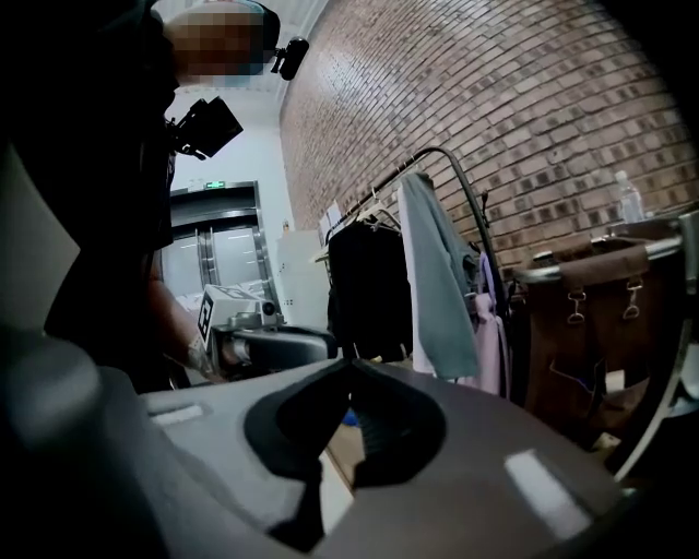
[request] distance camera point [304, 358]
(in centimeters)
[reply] Somewhere near 13.1 cm.
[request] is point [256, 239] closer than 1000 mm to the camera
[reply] No.
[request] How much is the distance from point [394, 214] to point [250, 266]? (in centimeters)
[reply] It's about 233.6 cm.
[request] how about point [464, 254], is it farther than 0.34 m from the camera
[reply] Yes.
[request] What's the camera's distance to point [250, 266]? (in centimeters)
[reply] 236.2 cm or so.
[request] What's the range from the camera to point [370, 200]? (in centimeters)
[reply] The camera is 81.0 cm from point [370, 200].
